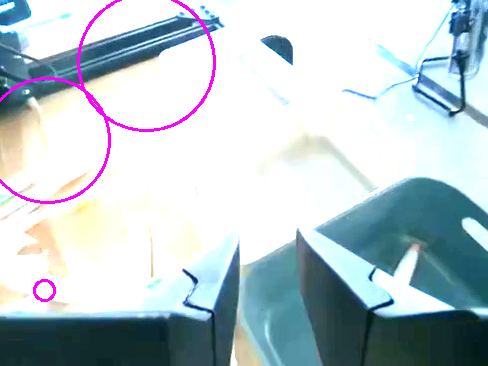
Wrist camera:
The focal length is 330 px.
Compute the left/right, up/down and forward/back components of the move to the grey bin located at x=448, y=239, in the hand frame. 171 mm right / 92 mm down / 157 mm forward
